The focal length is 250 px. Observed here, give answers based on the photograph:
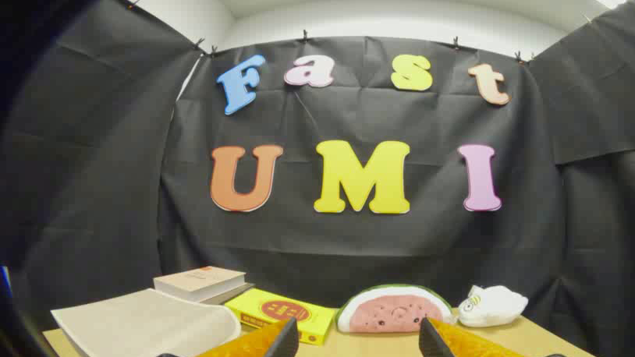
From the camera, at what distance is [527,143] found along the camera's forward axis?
78.9cm

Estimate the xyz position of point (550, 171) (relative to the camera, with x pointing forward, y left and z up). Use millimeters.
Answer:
(723, -966, 79)

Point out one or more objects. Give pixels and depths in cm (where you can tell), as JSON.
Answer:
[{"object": "watermelon-slice plush", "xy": [395, 309], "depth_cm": 50.2}, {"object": "white plush", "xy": [491, 304], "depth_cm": 43.9}, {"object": "flat yellow box", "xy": [284, 314]}]

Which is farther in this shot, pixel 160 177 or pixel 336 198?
pixel 160 177

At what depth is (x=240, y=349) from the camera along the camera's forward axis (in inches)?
3.63

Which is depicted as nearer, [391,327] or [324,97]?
[391,327]

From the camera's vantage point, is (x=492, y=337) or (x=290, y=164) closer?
(x=492, y=337)

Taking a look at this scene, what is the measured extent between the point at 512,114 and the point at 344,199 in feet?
2.840

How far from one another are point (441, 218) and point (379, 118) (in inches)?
20.04

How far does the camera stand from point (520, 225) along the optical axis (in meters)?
0.728

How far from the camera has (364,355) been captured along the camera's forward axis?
0.399 m

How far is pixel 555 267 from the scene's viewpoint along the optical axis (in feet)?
1.999

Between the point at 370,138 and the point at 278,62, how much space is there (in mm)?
682

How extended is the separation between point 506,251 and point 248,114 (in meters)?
1.292

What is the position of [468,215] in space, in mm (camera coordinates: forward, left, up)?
(800, -554, -148)

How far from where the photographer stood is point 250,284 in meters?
0.785

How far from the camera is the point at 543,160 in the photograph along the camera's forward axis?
0.743 metres

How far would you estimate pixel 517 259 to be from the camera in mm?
695
